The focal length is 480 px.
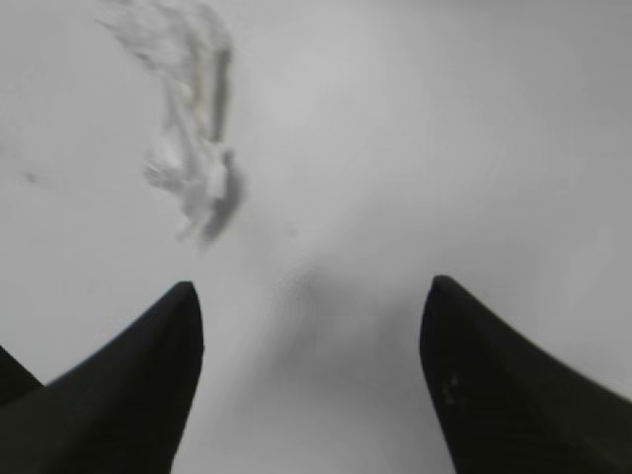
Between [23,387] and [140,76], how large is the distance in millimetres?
161

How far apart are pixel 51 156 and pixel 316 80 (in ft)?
0.419

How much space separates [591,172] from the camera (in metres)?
0.192

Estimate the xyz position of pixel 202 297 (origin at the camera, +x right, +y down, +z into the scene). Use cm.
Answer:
(-5.2, 3.6, 22.0)

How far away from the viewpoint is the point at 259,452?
8.66 inches

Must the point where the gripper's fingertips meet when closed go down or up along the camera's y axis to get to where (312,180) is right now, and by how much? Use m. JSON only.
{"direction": "up", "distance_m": 0.042}

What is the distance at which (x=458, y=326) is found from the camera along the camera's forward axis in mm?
96

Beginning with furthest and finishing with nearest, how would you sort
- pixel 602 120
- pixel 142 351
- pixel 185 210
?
pixel 185 210 → pixel 602 120 → pixel 142 351

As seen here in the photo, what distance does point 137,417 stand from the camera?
8.1cm

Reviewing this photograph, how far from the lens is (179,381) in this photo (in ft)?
0.339

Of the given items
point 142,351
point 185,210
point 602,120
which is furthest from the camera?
point 185,210

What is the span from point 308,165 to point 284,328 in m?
0.073

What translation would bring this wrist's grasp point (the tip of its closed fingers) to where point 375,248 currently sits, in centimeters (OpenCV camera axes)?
(2.6, -1.3, 8.5)

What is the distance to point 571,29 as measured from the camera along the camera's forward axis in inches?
7.46

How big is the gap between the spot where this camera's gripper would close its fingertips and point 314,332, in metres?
0.095

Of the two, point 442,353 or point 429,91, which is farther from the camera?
point 429,91

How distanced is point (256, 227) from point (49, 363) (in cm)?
12.2

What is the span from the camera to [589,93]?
190 millimetres

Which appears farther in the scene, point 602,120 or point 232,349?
point 232,349

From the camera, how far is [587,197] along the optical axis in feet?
0.632

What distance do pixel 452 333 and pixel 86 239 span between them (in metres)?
0.186

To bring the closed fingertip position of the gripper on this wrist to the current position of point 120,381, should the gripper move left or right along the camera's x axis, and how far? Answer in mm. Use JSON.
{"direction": "left", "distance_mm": 30}

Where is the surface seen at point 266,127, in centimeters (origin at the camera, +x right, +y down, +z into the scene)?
(-2.3, -4.0, 21.0)

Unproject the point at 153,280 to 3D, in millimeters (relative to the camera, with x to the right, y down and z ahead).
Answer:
(-76, 28, 223)

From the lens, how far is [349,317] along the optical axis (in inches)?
8.26

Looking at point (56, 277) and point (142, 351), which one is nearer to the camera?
point (142, 351)
